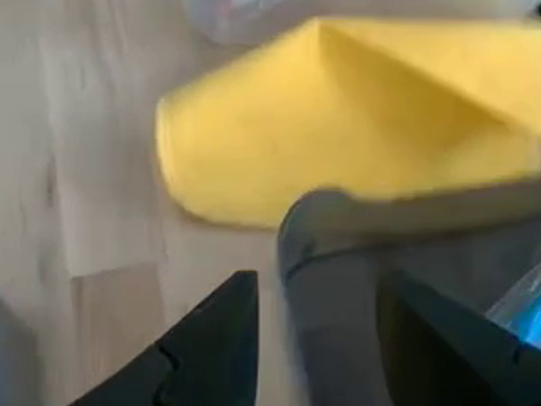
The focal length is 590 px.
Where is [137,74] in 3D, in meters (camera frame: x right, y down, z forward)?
(-0.067, -0.065, 0.293)

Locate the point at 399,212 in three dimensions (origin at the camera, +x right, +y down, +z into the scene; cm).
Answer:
(5.5, 0.4, 25.0)

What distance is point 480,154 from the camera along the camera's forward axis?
0.30 m

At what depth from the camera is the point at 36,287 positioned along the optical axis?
25.5 cm

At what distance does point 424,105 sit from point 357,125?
37mm

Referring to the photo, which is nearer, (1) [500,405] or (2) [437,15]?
(1) [500,405]

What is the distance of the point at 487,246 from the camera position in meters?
0.29

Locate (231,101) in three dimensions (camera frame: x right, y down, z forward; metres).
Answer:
(-0.017, -0.045, 0.257)

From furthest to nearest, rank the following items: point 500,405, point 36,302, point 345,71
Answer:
point 345,71 > point 36,302 > point 500,405

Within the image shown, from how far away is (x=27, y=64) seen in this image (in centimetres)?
28.8

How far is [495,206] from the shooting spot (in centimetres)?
27.3

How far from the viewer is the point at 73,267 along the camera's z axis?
0.851 ft

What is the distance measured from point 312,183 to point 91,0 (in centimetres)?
15.2

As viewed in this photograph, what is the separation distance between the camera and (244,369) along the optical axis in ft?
0.27

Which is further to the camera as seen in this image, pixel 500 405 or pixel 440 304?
pixel 440 304

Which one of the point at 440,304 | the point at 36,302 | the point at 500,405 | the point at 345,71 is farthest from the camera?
the point at 345,71

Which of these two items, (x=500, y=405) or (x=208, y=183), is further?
(x=208, y=183)

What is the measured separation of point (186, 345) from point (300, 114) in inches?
8.33

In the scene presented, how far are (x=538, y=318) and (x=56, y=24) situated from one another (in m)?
0.27

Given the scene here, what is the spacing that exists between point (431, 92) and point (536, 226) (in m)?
0.09

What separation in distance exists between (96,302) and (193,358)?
0.656 feet

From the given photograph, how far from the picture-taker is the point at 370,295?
0.890 ft

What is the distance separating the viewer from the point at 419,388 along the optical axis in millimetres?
83
